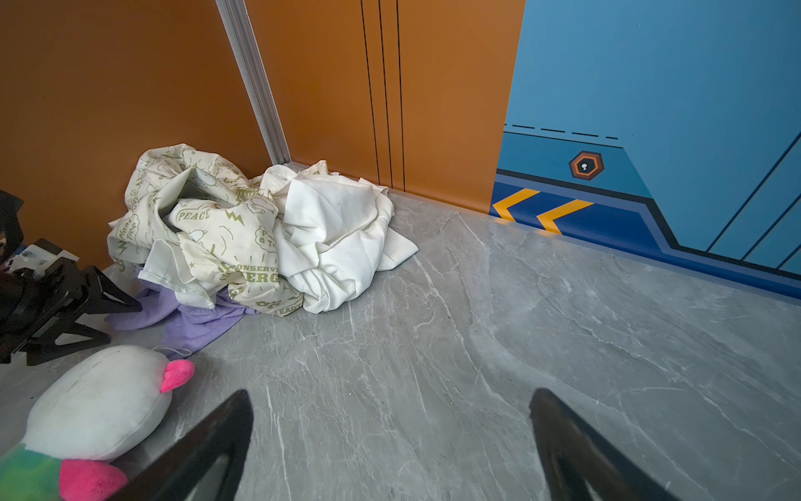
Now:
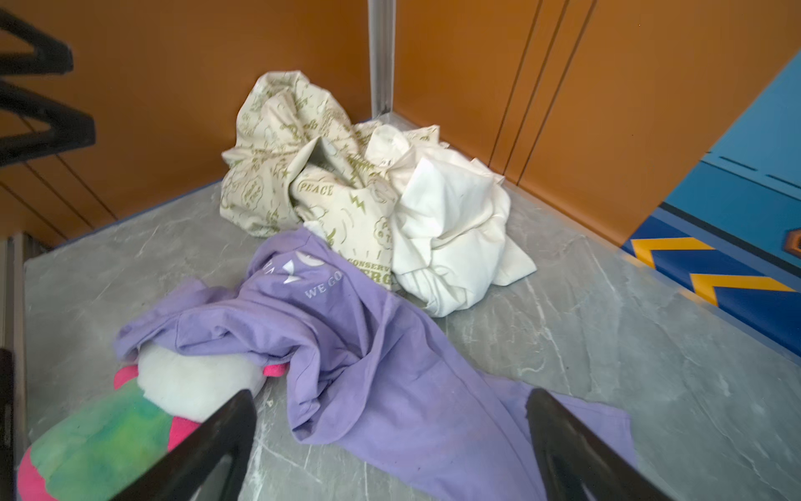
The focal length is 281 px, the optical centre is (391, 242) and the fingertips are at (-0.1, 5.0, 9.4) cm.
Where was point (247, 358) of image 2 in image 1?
[138, 374]
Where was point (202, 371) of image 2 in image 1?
[86, 404]
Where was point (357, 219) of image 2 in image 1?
[236, 231]
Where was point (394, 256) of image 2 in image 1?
[281, 260]
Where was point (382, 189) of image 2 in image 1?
[260, 203]
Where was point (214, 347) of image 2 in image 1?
[98, 374]
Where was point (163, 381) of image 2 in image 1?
[45, 429]
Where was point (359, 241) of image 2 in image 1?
[240, 249]
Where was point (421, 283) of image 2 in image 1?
[311, 282]
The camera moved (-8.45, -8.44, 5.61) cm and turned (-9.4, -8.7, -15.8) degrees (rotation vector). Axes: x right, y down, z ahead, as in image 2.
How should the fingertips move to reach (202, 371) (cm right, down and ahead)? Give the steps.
In image 1: (86, 404)
Lens distortion: small
With the camera's turn undone = (86, 404) rotated by (9.4, 8.7, 15.8) degrees = (158, 265)
Shift in y = 265 - 371 = -106 px
Pixels from centre = 265 - 242 = 23 px
Depth = (focal length * move down - pixels from centre * move ahead) / shift = (281 * (-8.44) - 23 * 5.61) / (-106) = (-2371.64 - 129.03) / (-106) = -2500.67 / (-106) = 23.6 cm
Right of the camera ~ -15.8 cm
Down from the camera ~ 10.2 cm
From the fingertips = (right, down, depth) - fingertips = (-15.8, 10.2, 23.6) - (-0.1, 5.0, 9.4) = (-15.7, 5.2, 14.2) cm
Would the fingertips close on that exact spot? no
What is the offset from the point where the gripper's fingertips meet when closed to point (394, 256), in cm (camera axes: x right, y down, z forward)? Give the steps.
In image 1: (281, 260)
Lens distortion: small
With the camera's turn undone = (281, 260) rotated by (9.4, 8.7, 15.8) degrees = (332, 191)
Shift in y = 191 - 256 = -65 px
Pixels from centre = 191 - 242 = -51 px
Depth = (focal length * move down - pixels from centre * move ahead) / shift = (281 * (-8.44) - (-51) * 5.61) / (-65) = (-2371.64 - (-286.11)) / (-65) = -2085.53 / (-65) = 32.1 cm
Right of the camera = (x - centre x) * depth / focal length = (394 - 391) * 32.1 / 281 = 0.3 cm
Down from the camera = (y - centre y) * depth / focal length = (256 - 242) * 32.1 / 281 = 1.6 cm
From the fingertips = (right, down, depth) - fingertips = (0.3, 1.6, 32.1) - (-0.1, 5.0, 9.4) = (0.4, -3.4, 22.7) cm
Would the fingertips close on that exact spot? no
